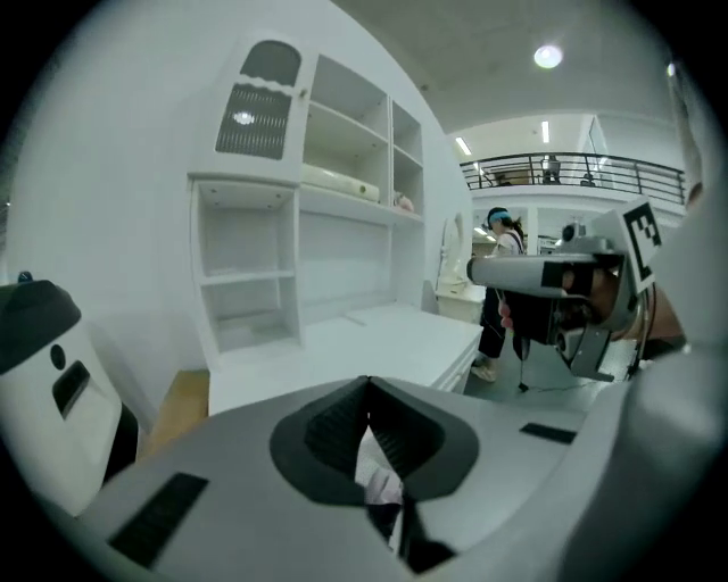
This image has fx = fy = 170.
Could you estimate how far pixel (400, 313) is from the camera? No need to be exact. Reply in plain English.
That's 91 cm.
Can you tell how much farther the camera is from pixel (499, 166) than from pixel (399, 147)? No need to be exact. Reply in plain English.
The gap is 190 cm.
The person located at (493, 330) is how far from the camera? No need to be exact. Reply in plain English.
Roughly 119 cm.
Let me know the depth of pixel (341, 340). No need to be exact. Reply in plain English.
Around 61 cm.
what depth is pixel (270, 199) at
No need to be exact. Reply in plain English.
Roughly 46 cm from the viewpoint.
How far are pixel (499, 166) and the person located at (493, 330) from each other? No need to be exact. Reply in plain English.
Somewhere around 403 cm.
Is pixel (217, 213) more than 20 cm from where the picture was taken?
Yes.
